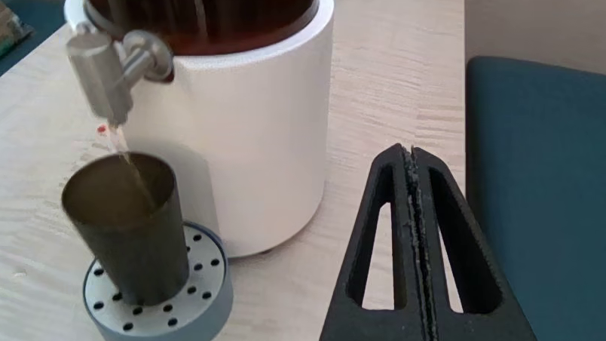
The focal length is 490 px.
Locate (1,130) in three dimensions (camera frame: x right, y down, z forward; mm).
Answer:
(-373, -50, 652)

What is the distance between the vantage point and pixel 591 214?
0.941 metres

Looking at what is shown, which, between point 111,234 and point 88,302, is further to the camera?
point 88,302

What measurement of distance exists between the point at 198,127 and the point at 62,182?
11.23 inches

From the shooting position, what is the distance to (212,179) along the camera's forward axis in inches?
16.67

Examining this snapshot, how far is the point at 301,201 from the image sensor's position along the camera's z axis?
487 millimetres

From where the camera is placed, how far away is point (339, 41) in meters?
0.823

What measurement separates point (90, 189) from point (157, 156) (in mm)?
61

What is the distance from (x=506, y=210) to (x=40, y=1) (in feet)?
4.663

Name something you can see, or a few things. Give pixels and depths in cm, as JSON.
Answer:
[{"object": "silver dispenser tap", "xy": [105, 73], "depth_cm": 30.5}, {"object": "grey perforated drip tray", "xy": [179, 325], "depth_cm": 40.8}, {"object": "matte black cup", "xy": [127, 231], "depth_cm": 34.2}]

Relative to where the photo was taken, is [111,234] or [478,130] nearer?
[111,234]

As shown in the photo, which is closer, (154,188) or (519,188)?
(154,188)

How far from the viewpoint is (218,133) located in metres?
0.388

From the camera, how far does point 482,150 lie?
1093mm

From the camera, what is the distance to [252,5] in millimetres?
336

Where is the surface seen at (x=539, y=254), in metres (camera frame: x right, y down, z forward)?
(0.453, 0.161, 0.877)

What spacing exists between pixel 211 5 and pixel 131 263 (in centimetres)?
19.3

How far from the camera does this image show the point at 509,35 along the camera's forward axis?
134.2 cm
